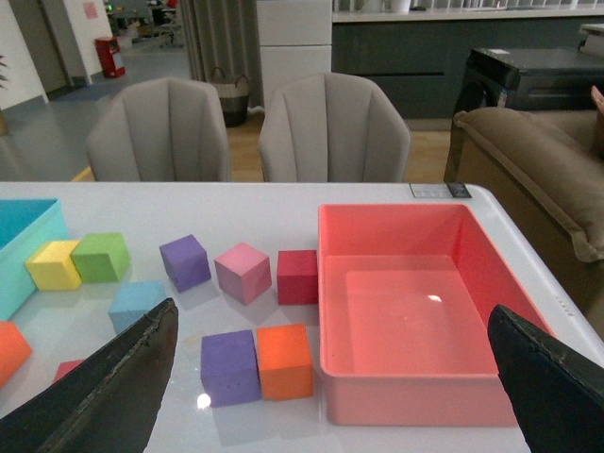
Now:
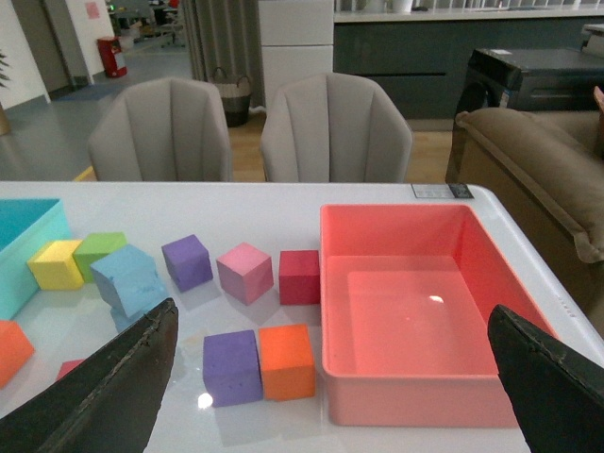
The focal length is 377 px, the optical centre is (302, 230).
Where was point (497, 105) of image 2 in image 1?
[495, 104]
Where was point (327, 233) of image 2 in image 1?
[326, 233]
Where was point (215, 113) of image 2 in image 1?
[213, 114]
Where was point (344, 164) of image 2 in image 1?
[343, 164]
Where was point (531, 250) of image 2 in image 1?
[529, 249]
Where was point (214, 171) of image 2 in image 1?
[213, 171]
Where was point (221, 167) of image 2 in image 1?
[219, 167]
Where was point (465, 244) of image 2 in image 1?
[463, 244]
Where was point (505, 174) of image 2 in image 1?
[503, 173]
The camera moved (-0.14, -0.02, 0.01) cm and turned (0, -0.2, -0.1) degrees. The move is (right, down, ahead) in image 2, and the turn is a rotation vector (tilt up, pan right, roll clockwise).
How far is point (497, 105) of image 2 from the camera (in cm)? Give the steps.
In image 1: (495, 104)
Lens distortion: small
Corrected for the turn = (495, 104) rotated by (0, 0.2, 0.1) degrees = (497, 104)
Disparity in y = 104 - 105 = -1 px, too small to triangulate
Depth: about 177.4 cm
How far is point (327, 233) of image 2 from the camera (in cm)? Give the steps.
In image 1: (326, 233)
Lens distortion: small
Corrected for the turn = (326, 233) rotated by (0, 0.2, 0.1) degrees = (327, 233)
Disparity in x = 327 - 327 = 0 px, too small to triangulate
Depth: about 63.6 cm
